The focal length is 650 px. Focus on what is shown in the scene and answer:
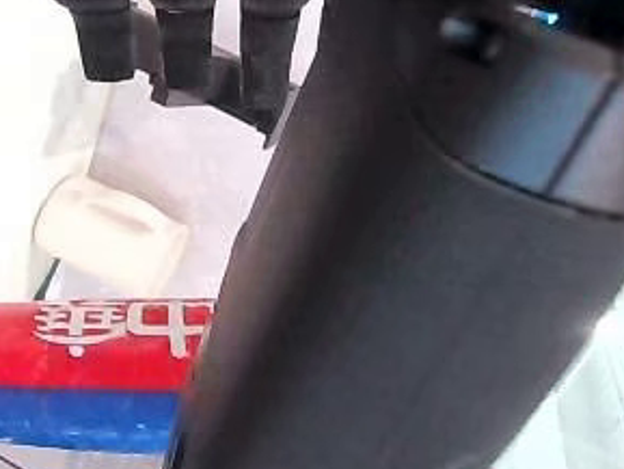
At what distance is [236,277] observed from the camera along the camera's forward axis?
2.73 inches

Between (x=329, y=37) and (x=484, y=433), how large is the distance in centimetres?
3.6

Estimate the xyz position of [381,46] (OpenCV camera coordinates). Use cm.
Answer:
(0.5, -1.4, 4.7)

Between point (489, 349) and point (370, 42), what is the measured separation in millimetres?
25

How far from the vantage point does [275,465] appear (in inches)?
2.73

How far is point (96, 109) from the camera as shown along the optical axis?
64.7cm

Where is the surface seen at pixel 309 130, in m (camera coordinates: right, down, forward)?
(0.000, -0.009, 0.055)

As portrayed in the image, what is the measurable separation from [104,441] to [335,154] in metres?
0.109

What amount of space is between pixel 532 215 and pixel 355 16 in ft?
0.065

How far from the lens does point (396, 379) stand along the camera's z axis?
0.057 metres

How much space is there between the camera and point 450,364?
55 millimetres

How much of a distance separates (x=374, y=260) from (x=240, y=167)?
58.9 centimetres

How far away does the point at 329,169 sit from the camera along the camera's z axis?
52 millimetres

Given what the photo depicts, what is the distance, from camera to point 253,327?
0.065 metres

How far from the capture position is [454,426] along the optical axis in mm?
60

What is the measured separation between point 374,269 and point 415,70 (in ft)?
0.052

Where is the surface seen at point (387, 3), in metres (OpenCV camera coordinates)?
(0.006, -0.017, 0.046)

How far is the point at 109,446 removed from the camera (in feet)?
0.454
